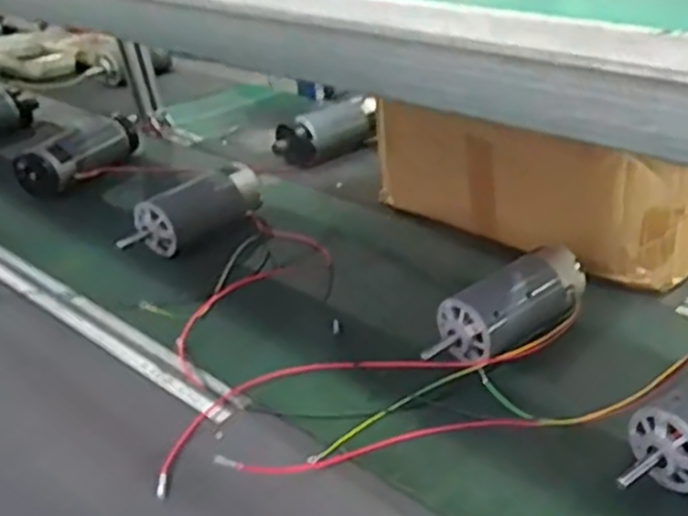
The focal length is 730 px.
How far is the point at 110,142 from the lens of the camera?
1.460m

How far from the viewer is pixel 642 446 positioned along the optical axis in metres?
0.586

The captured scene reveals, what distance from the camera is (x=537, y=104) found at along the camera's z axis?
35.6cm

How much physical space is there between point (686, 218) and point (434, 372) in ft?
1.157

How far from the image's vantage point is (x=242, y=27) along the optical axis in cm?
51.6

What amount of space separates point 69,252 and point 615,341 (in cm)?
80.1

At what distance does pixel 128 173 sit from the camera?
140.8 cm

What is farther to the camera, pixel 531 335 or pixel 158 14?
pixel 531 335

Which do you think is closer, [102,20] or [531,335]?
[102,20]

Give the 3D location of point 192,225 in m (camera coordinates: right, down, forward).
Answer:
(-0.212, -0.044, 1.165)

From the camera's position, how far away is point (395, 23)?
1.342ft

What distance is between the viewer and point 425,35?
396 mm

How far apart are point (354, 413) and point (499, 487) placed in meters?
0.175

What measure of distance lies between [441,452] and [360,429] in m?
0.085

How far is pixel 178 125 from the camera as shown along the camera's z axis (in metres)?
1.694

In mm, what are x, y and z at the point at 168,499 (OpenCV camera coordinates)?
(-147, 214, 674)

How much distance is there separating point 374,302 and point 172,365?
253 millimetres

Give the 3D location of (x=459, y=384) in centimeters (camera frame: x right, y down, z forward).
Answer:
(12.4, 13.4, 75.1)

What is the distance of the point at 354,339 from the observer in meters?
0.858

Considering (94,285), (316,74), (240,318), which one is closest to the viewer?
(316,74)

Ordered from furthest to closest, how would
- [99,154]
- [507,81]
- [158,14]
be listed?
[99,154]
[158,14]
[507,81]

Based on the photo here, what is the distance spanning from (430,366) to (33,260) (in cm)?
69.0

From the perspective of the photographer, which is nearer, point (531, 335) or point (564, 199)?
point (531, 335)
